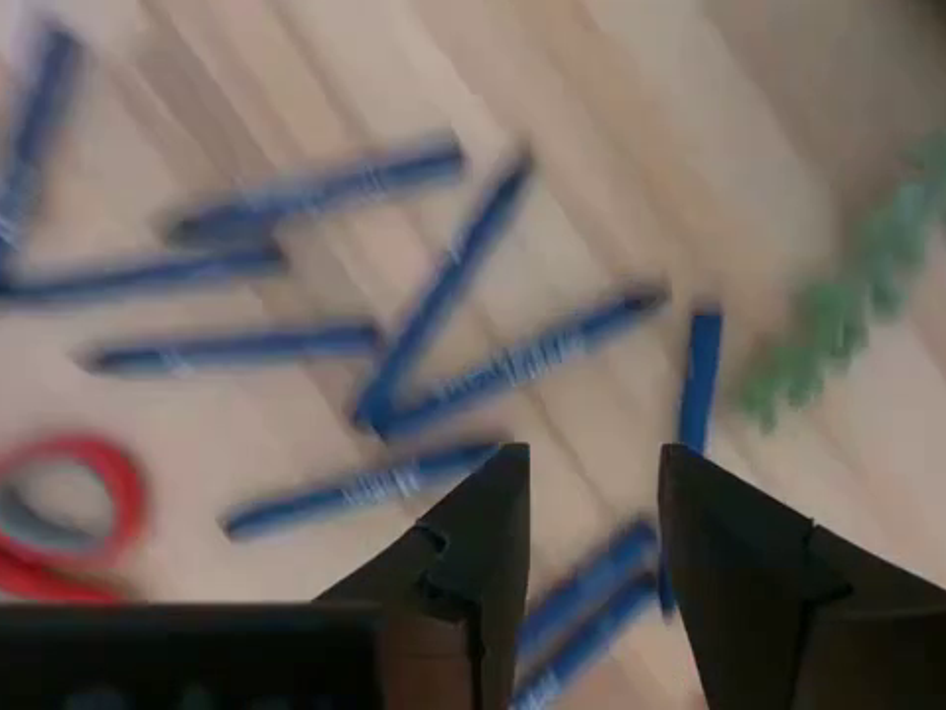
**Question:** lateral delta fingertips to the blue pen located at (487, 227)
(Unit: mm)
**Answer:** 25 mm left

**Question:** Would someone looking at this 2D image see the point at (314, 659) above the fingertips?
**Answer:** no

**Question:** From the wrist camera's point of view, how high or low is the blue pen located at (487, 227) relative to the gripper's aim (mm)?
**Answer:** 29 mm up

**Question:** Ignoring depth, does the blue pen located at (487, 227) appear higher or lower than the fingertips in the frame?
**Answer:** higher

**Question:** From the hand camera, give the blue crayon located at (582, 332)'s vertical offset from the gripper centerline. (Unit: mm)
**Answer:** 3 mm up

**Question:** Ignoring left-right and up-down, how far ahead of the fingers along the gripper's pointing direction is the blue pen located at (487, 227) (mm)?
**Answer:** roughly 73 mm

